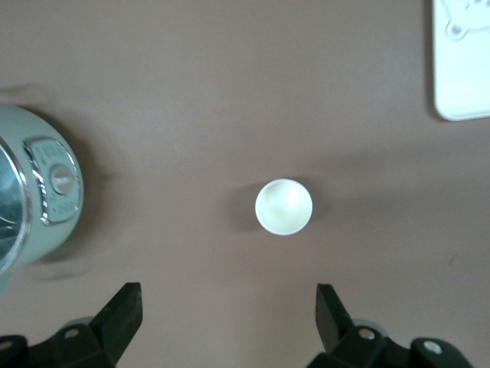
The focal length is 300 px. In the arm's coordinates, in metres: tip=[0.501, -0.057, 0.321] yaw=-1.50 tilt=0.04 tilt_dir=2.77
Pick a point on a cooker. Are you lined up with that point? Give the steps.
Cooker: at (34, 201)
Where the gripper would land: (245, 199)
Gap right in the picture ≈ -0.259 m
Gap up in the picture ≈ 0.024 m
Picture right, in the arm's axes = (cos(yaw), sin(yaw)) = (cos(-1.50), sin(-1.50)) = (0.071, -0.997)
Picture up, in the arm's axes = (-sin(yaw), cos(yaw)) = (0.997, 0.071)
Move = gap right * picture right + gap up * picture up = -0.259 * (0.071, -0.997) + 0.024 * (0.997, 0.071) = (0.006, 0.260) m
Target = tip + move = (0.501, -0.057) + (0.006, 0.260) = (0.507, 0.203) m
Distance to move = sqrt(0.006^2 + 0.260^2) = 0.260 m
Lined up (within 0.02 m)? 0.260 >= 0.02, so no
